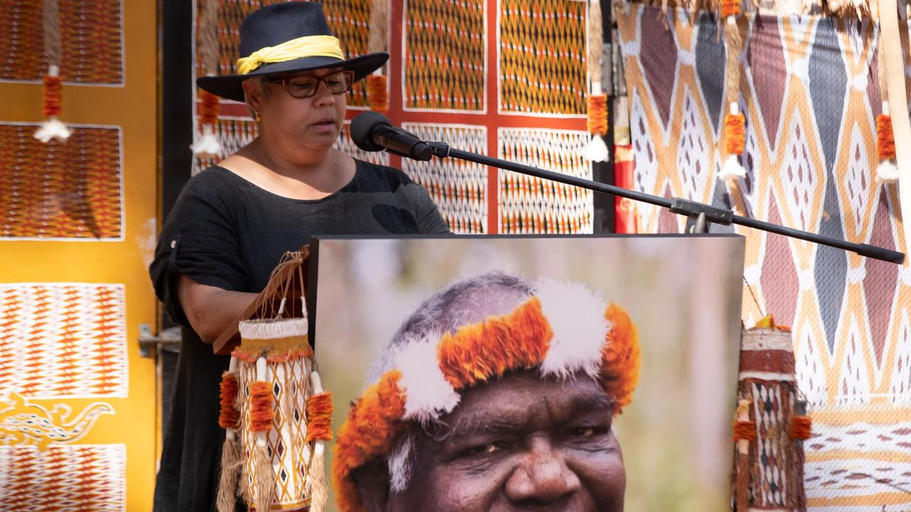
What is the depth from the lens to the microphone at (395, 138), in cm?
397.9
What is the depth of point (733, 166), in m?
7.062
